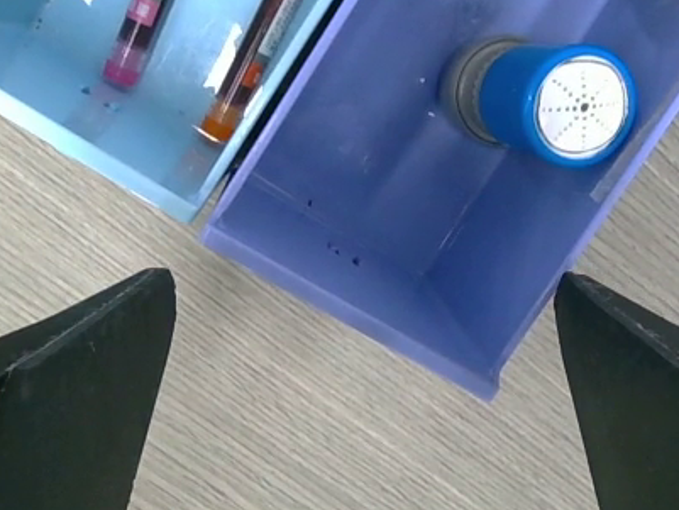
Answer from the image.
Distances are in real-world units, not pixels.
Distance from the spot at (525,356) to the spot at (280,424)?
Answer:
8.7 centimetres.
camera to the spot at (612,236) distance pls
Answer:
21.9 centimetres.
the depth at the spot at (430,131)?
Answer:
20.7 centimetres.
How far away from the viewer does the spot at (297,368) sit?
Answer:
22.7 centimetres.
Give me the range from the camera to the spot at (280,424).
Answer:
23.2 centimetres.
